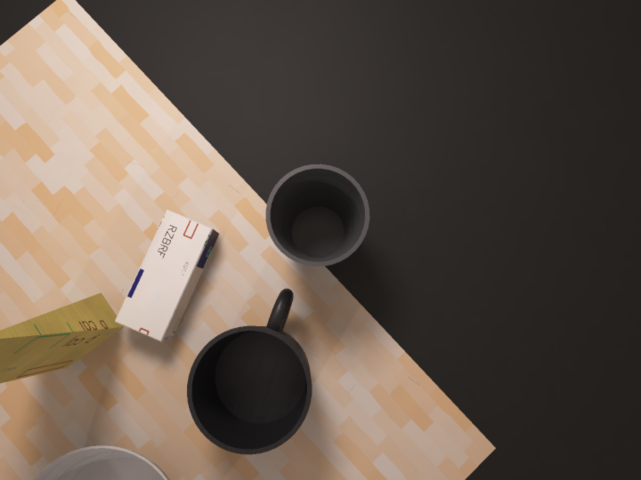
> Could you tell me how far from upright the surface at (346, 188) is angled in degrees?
8
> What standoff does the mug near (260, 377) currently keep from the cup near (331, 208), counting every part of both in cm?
2.3
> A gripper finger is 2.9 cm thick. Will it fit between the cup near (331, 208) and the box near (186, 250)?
yes
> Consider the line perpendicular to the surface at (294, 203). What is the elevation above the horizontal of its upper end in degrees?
8
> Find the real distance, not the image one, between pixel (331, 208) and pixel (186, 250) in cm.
12.0
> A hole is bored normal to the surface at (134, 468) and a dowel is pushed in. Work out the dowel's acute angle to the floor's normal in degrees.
0
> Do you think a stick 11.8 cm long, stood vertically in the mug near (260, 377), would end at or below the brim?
no
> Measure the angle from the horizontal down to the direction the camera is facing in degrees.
82
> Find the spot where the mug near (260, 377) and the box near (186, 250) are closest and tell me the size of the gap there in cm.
3.7
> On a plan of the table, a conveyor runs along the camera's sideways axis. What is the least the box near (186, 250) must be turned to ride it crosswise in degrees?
22
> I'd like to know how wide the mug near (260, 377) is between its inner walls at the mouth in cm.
7.7
